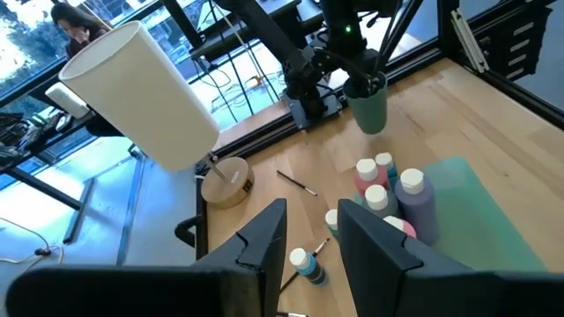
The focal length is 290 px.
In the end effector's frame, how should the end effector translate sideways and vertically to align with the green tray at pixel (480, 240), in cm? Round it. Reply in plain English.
Aligning the claw with the green tray at pixel (480, 240) in the tool frame takes 29 centimetres right and 21 centimetres down.
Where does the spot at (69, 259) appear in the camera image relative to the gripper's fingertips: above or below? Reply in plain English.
The spot at (69, 259) appears below the gripper's fingertips in the camera image.
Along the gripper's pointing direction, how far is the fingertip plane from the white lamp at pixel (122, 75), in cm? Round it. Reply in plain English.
Only counting the approach direction, the white lamp at pixel (122, 75) is forward of the fingertip plane by 35 centimetres.
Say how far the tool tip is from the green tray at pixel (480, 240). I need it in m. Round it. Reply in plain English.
The green tray at pixel (480, 240) sits 0.44 metres from the gripper's fingertips.
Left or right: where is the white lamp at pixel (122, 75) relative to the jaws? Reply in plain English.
In the photo, the white lamp at pixel (122, 75) is found to the left of the gripper.
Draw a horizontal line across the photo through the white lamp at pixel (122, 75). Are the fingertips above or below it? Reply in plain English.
In the photo, the fingertips are below the white lamp at pixel (122, 75).
